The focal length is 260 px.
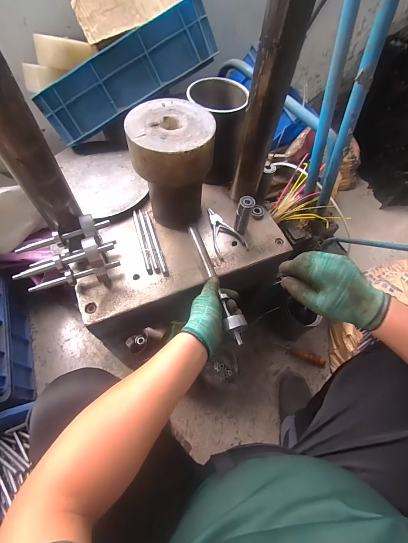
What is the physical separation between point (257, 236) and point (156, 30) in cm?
49.5

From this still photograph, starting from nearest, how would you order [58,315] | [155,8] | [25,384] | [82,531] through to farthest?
[82,531]
[155,8]
[25,384]
[58,315]

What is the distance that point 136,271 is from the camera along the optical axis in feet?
1.762

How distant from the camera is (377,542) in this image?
0.759 ft

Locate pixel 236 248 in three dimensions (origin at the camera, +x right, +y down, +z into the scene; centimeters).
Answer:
(7.2, -5.0, 57.6)

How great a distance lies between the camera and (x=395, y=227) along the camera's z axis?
1234 millimetres

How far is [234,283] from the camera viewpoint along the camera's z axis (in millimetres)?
914

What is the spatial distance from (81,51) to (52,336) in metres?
0.823

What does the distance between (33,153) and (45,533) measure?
0.428 m

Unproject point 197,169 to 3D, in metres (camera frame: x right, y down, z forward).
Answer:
(-0.011, -0.171, 0.441)

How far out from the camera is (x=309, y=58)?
1.088 meters

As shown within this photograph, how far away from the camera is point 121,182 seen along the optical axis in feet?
2.064

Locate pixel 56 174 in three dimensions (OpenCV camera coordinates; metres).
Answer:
(-0.228, -0.150, 0.407)

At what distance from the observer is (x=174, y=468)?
45.2 centimetres

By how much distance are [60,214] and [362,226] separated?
1.256 metres

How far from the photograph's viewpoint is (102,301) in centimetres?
50.2

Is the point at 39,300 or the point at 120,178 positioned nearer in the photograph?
the point at 120,178

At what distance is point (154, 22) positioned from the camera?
55.9cm

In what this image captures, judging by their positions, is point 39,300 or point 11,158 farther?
point 39,300

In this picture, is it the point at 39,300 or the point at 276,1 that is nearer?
the point at 276,1

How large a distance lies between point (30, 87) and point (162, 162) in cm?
56.2

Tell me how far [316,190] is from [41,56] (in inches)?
30.07

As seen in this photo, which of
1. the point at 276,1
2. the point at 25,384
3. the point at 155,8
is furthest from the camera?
the point at 25,384
